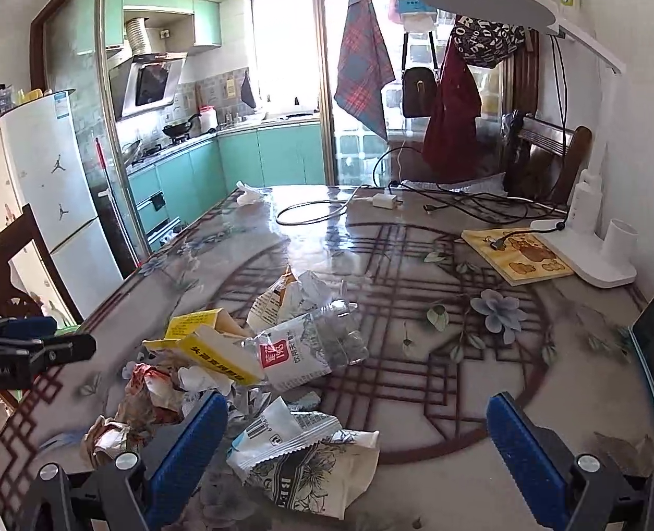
the white packet at (280, 429) z-depth: 0.179 m
the white desk lamp at (581, 247) observed depth: 0.409 m
less depth (the white charger at (385, 200) vs pixel (382, 163)): The white charger at (385, 200)
farther-by the yellow booklet at (518, 258) vs the yellow carton at (205, 346): 0.200 m
more remote of the wooden chair at (549, 159) and pixel (230, 245): The wooden chair at (549, 159)
